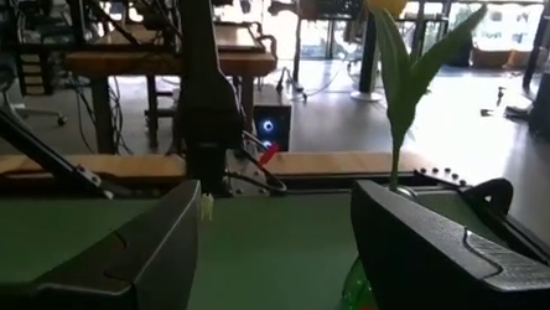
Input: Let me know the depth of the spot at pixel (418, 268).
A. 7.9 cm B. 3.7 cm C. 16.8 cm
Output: A
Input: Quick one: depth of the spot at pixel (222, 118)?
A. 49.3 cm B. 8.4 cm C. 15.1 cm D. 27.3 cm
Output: A
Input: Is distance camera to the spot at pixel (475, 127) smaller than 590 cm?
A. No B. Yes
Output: B
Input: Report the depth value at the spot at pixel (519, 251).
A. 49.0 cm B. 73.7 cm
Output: A
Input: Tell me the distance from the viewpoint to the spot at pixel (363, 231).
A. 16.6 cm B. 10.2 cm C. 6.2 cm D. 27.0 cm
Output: B
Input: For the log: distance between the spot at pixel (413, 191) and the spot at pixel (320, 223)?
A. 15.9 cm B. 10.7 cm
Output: A
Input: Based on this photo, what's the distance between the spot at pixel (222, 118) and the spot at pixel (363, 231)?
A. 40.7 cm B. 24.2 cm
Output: A
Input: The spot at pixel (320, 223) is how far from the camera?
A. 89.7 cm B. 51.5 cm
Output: B
